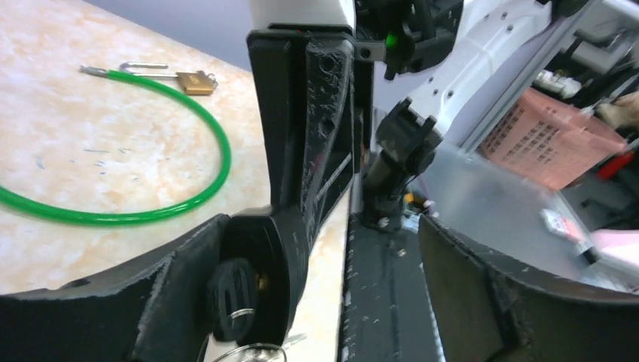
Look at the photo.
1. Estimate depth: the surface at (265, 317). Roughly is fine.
The camera is 0.13 metres from the surface at (265, 317).
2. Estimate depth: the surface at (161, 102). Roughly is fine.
The camera is 0.50 metres from the surface at (161, 102).
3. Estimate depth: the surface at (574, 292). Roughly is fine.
The camera is 0.07 metres from the surface at (574, 292).
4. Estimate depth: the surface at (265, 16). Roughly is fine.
The camera is 0.18 metres from the surface at (265, 16).
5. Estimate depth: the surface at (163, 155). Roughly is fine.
The camera is 0.43 metres from the surface at (163, 155).
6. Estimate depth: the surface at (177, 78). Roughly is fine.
The camera is 0.56 metres from the surface at (177, 78).
